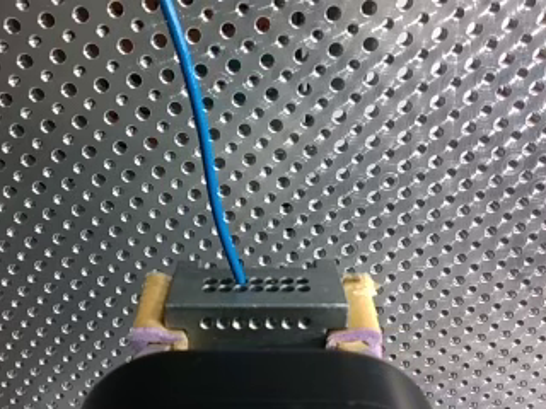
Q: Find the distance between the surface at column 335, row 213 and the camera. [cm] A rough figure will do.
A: roughly 36 cm
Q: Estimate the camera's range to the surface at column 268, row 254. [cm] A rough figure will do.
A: roughly 37 cm
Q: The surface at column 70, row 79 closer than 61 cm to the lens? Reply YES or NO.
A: YES
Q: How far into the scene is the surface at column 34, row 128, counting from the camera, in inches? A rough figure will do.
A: roughly 12 in
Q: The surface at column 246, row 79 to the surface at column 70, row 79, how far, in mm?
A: roughly 105 mm
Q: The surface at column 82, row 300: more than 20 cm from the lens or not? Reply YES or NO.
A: YES
